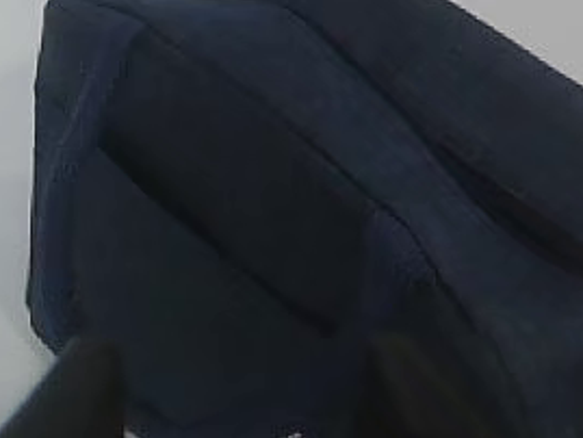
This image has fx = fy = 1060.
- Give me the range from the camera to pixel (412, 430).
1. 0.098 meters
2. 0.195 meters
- 1
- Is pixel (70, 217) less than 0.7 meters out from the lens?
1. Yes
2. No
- 1
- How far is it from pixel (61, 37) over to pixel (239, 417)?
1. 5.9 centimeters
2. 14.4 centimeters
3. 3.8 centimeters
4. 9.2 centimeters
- 2
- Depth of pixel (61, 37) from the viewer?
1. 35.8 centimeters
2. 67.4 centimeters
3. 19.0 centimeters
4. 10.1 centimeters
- 1
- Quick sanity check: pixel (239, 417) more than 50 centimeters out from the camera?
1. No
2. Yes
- 1
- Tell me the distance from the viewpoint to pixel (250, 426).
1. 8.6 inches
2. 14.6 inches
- 2
